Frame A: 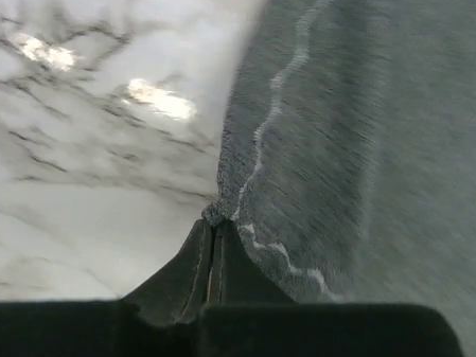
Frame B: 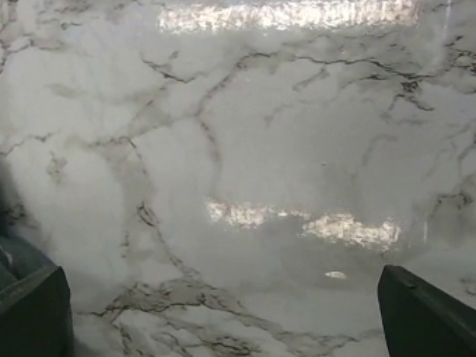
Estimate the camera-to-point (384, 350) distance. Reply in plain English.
Looks like 22.4 cm.
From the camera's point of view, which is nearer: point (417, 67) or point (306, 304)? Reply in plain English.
Pretty sure it's point (417, 67).
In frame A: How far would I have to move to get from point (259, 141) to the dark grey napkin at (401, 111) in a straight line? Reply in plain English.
~5.8 cm
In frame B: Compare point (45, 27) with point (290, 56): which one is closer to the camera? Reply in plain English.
Point (290, 56).
